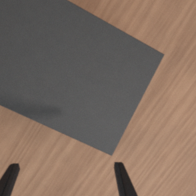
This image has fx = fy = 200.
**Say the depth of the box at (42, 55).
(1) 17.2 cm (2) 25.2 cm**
1

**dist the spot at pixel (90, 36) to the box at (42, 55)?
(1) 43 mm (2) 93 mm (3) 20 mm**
1

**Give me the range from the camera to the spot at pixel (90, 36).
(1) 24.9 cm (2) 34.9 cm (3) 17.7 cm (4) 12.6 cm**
3

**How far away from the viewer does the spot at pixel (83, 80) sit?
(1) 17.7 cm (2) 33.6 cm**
1

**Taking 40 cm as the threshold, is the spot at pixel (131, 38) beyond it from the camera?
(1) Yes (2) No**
2

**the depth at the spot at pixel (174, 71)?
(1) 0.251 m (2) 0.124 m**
1

